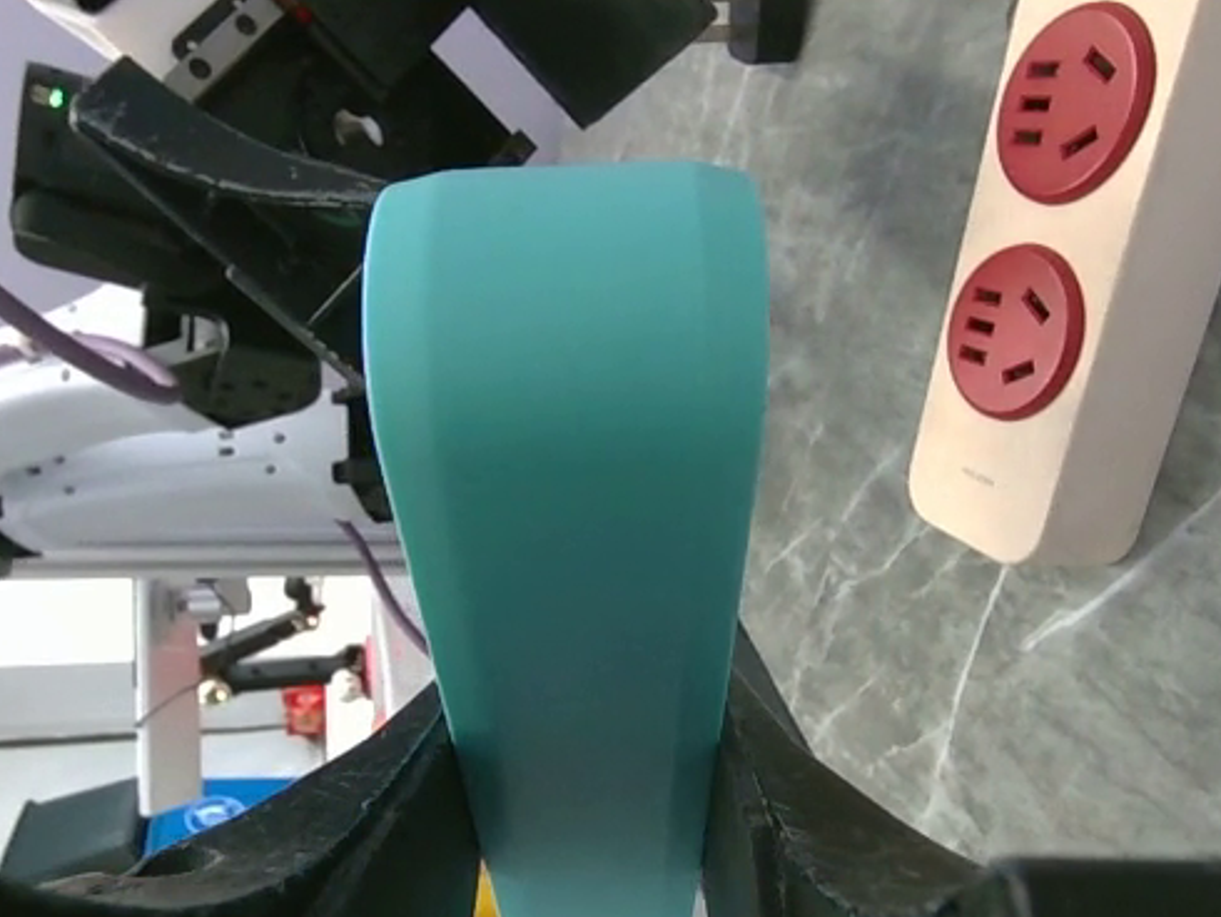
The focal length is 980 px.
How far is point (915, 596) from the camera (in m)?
0.295
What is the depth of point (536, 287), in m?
0.073
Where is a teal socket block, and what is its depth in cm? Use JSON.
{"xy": [569, 317], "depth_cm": 7.4}
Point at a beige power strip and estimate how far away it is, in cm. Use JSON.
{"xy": [1144, 73], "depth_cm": 17.5}
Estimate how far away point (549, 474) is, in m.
0.080
